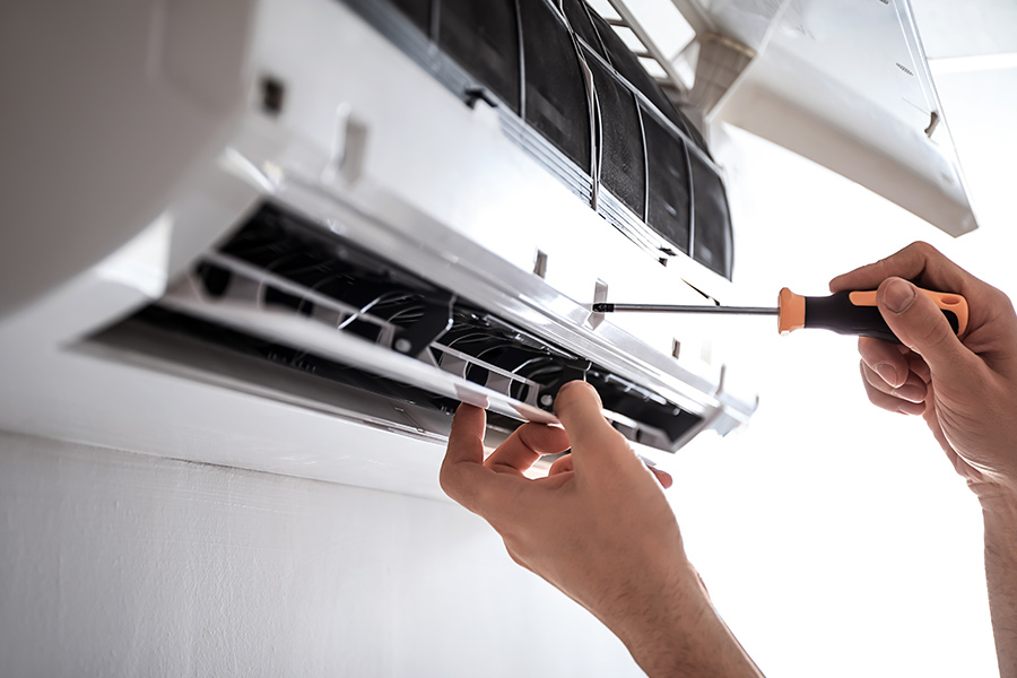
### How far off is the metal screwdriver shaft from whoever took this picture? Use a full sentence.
The estimated depth of the metal screwdriver shaft from the camera is 24.4 inches.

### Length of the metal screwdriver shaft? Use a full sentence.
Physically, the metal screwdriver shaft is about 4.2 inches in length.

